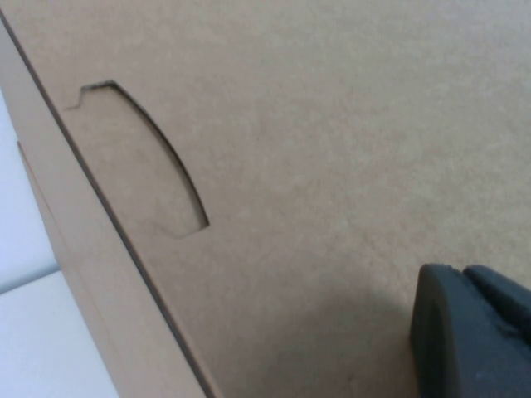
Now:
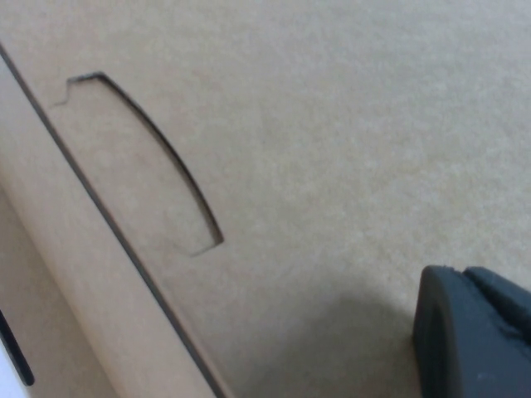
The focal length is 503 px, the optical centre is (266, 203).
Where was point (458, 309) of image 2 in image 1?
on the gripper
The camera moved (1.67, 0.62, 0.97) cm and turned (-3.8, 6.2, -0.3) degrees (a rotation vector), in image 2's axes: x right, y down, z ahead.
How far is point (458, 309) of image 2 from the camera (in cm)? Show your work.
In image 1: it moves with the camera, so can't triangulate
Depth ~ 8.7 cm
